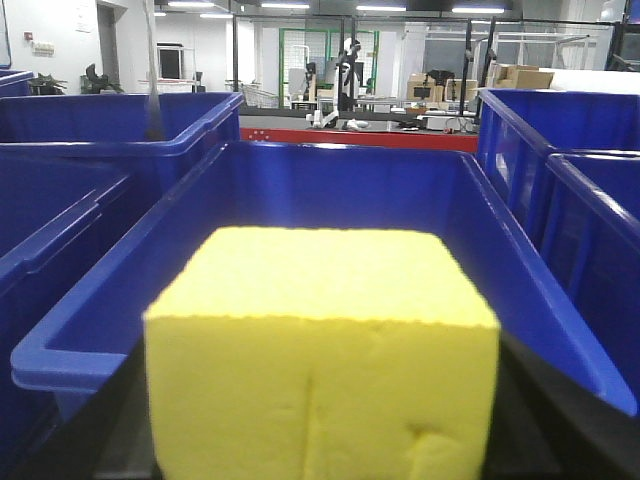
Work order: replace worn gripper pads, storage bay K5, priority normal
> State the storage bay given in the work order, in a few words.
Bay K5
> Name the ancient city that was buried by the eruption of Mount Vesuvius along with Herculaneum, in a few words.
Pompeii
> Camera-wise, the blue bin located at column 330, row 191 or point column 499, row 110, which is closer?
It looks like the blue bin located at column 330, row 191 is nearer.
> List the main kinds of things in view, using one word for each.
Bins, block, boxes, lights, windows
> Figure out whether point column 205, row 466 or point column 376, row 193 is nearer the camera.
Should be point column 205, row 466.
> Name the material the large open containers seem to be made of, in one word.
Plastic
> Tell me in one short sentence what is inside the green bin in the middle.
The bin in the middle is blue, not green, and it looks empty.
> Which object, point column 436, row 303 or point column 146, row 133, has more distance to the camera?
It would be point column 146, row 133.
